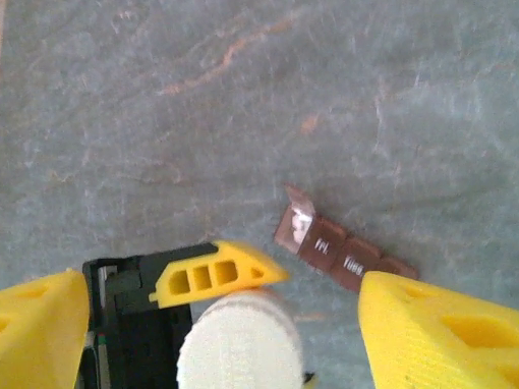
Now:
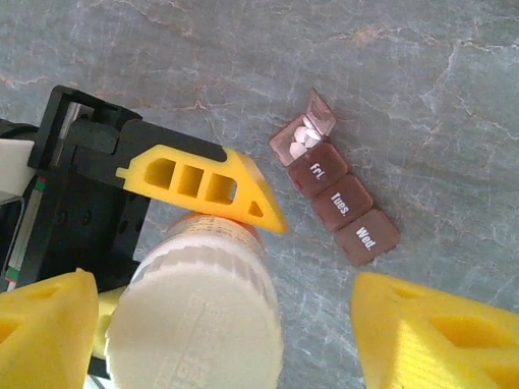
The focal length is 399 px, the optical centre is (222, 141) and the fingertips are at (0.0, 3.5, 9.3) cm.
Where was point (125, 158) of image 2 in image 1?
[151, 285]
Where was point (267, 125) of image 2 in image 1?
[269, 227]
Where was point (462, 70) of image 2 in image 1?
[391, 119]
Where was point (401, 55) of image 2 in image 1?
[342, 127]
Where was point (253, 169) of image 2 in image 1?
[244, 247]
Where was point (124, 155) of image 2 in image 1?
[149, 283]
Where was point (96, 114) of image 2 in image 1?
[119, 268]
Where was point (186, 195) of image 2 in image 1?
[204, 288]
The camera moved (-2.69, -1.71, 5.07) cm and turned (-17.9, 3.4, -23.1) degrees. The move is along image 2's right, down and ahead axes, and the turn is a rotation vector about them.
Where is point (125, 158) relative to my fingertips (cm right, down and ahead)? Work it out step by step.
In image 1: (151, 285)
Lens distortion: small
Without the rotation = (151, 285) rotated by (17.9, -3.4, 23.1) degrees = (106, 117)
Parallax in y = 117 - 158 = -41 px
Pixels from centre = 117 - 141 = -24 px
Depth = (focal length × move down - pixels from centre × move ahead) / parallax = (399 × (-1.71) - (-24) × 5.07) / (-41) = (-682.29 - (-121.68)) / (-41) = -560.61 / (-41) = 13.7 cm
Right of the camera = (x - centre x) × depth / focal length = (125 - 222) × 13.7 / 399 = -3.3 cm
Down from the camera = (y - centre y) × depth / focal length = (158 - 141) × 13.7 / 399 = 0.6 cm
From the fingertips = (right, down, depth) - fingertips = (-3.3, 0.6, 13.7) - (0.0, 3.5, 9.3) = (-3.3, -2.9, 4.4) cm
If I closed now, would that point be between the fingertips? no
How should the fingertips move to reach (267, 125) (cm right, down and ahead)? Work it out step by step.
In image 1: (269, 227)
Lens distortion: small
Without the rotation = (269, 227) rotated by (17.9, -3.4, 23.1) degrees = (233, 111)
Parallax in x = 233 - 267 = -34 px
Pixels from centre = 233 - 222 = 11 px
Depth = (focal length × move right - pixels from centre × move ahead) / parallax = (399 × (-2.69) - 11 × 5.07) / (-34) = (-1073.31 - 55.77) / (-34) = -1129.08 / (-34) = 33.2 cm
Right of the camera = (x - centre x) × depth / focal length = (267 - 222) × 33.2 / 399 = 3.7 cm
Down from the camera = (y - centre y) × depth / focal length = (125 - 141) × 33.2 / 399 = -1.3 cm
From the fingertips = (right, down, depth) - fingertips = (3.7, -1.3, 33.2) - (0.0, 3.5, 9.3) = (3.7, -4.8, 23.9) cm
If I closed now, would that point be between the fingertips? no
